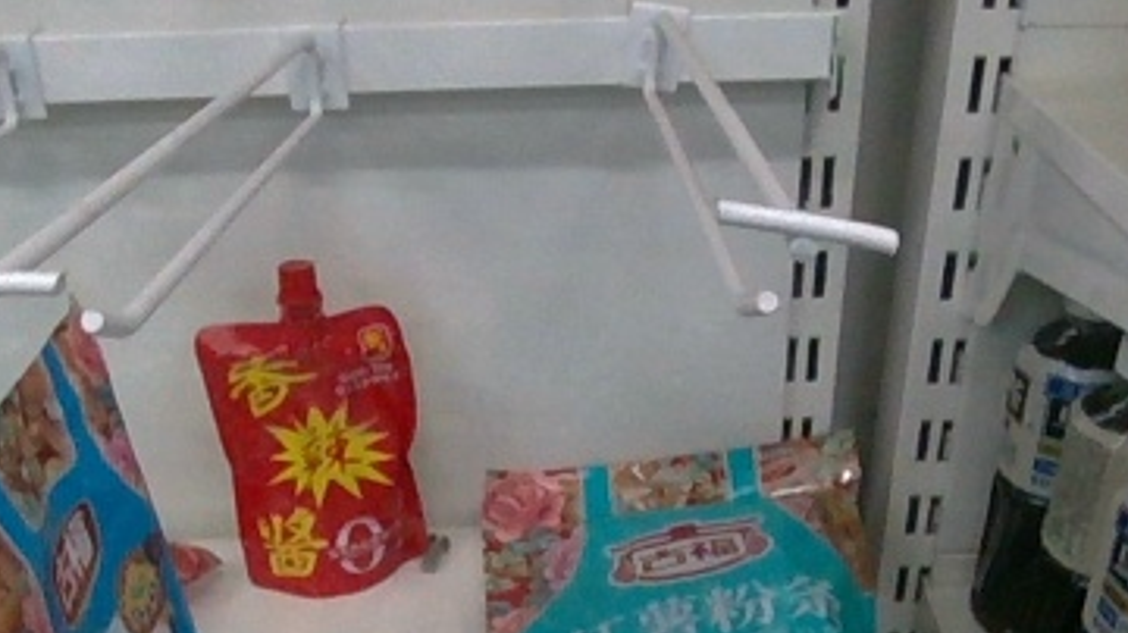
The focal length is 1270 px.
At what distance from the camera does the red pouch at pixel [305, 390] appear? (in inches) 23.7 in or so.
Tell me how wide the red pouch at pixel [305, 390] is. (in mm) 93 mm
